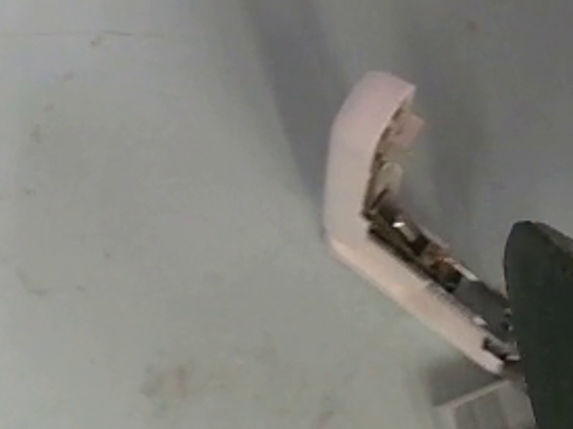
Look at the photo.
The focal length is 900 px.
Distance between the surface at 565,400 and the surface at 180,57 please
Roughly is fine.
Answer:
Around 0.28 m, point to point.
Next, the distance between the surface at 113,173 and the surface at 184,288. Roughly is fine.
Answer:
I'd say 0.05 m.
What distance is the surface at 565,400 from the camera at? Roughly is fine.
Answer:
About 0.13 m from the camera.
The surface at 449,48 vs the surface at 113,173, which is nearer the lens?
Answer:
The nearer one is the surface at 113,173.
Is the surface at 198,234 out past 0.75 m from the camera? True or false?
Answer:
False.
Need depth of the surface at 246,163 from the camera. Roughly is fine.
Answer:
I'd say 0.38 m.
